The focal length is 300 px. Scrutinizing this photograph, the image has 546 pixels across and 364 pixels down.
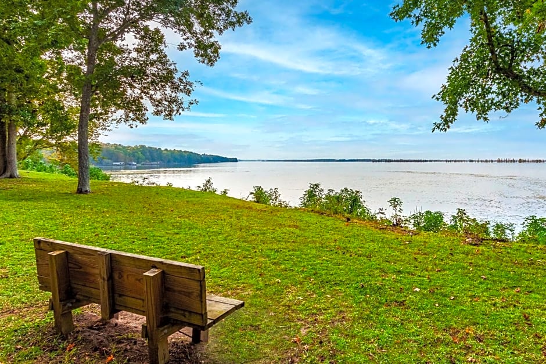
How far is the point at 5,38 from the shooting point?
32.9 feet

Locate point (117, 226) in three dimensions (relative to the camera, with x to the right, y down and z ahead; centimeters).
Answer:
(-376, 108, 716)

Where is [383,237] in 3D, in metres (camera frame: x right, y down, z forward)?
(2.63, 1.32, 7.07)

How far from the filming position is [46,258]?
269cm

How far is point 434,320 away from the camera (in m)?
3.29

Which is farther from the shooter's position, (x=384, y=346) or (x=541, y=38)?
(x=541, y=38)

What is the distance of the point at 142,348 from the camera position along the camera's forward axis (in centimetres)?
265

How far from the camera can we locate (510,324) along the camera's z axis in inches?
126

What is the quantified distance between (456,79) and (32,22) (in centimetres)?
1192

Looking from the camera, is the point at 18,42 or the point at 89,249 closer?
the point at 89,249

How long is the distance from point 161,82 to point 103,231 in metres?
9.04

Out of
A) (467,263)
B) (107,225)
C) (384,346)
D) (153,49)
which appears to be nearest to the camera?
(384,346)

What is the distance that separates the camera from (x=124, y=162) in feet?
222

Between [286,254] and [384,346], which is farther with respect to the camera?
[286,254]

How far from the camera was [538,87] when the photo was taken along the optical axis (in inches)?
237

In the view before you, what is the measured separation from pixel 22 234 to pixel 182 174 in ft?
105

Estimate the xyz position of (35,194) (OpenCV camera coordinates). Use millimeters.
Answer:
(-9105, 467, 11320)

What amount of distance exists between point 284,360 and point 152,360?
3.62 ft

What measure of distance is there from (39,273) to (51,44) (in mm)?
9549

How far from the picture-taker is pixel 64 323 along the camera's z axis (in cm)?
271

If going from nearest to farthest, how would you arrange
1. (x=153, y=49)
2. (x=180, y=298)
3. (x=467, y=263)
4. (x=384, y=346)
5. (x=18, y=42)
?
(x=180, y=298) → (x=384, y=346) → (x=467, y=263) → (x=18, y=42) → (x=153, y=49)

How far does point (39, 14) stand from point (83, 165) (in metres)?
5.48

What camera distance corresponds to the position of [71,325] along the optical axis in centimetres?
278
